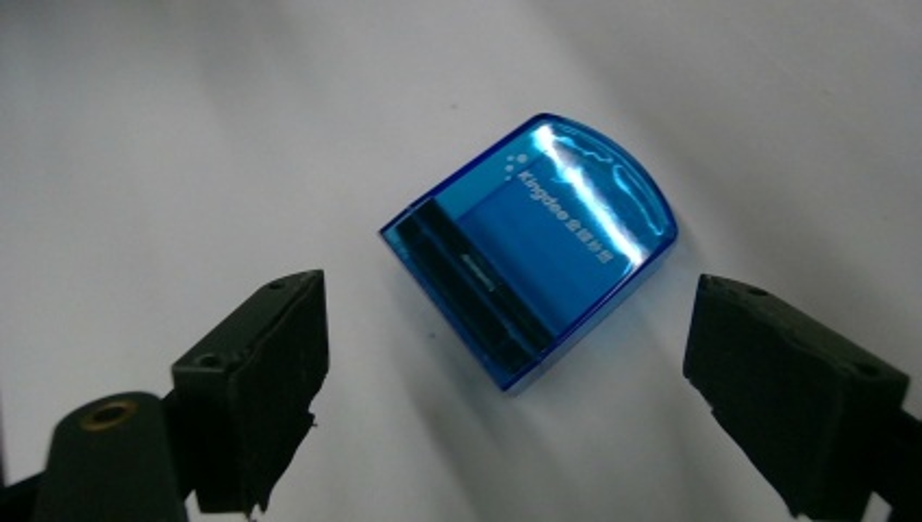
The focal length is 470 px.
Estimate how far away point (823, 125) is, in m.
0.12
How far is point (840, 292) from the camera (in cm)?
11.1
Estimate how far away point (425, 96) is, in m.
0.15
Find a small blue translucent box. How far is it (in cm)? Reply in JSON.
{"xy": [533, 240], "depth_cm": 11.2}
